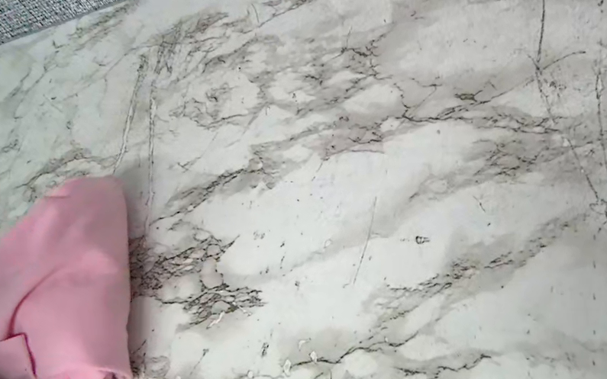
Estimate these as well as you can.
What's the camera depth reading for the spot at pixel column 443, row 175? I need it in m.
I'd say 0.300 m.

which one is more distant the spot at pixel column 101, row 32 or the spot at pixel column 133, row 81
The spot at pixel column 101, row 32, by depth.

closest to cam between the spot at pixel column 504, row 76 and the spot at pixel column 218, row 12?
Looks like the spot at pixel column 504, row 76.

For this photo, is the spot at pixel column 14, row 306 or the spot at pixel column 148, row 141 closer to the camera?
The spot at pixel column 14, row 306 is closest.

Please give distance of the spot at pixel column 101, row 32 from the spot at pixel column 218, row 12. I need it in m.
It comes to 0.179 m.

